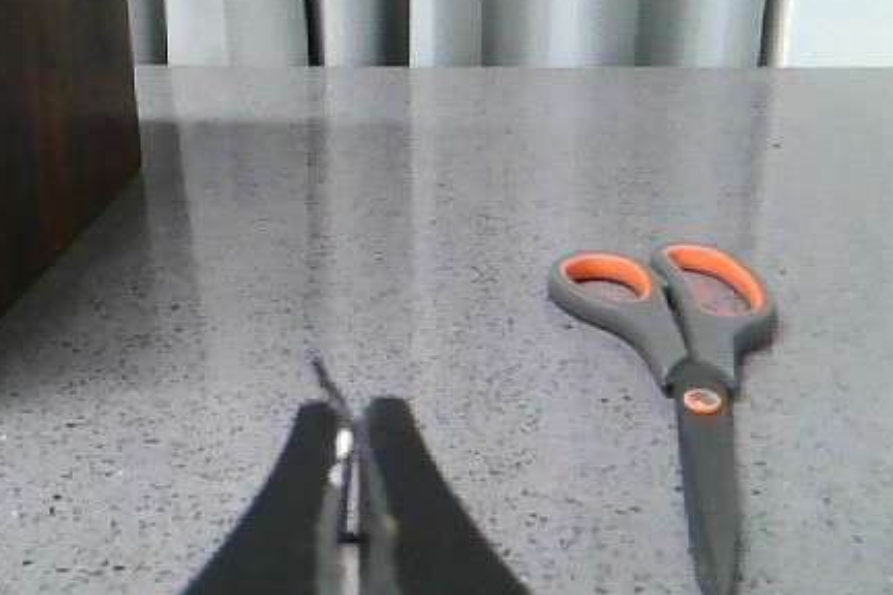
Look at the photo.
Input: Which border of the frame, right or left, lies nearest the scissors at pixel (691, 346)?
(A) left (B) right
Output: B
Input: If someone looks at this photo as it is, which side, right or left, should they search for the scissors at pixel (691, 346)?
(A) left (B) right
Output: B
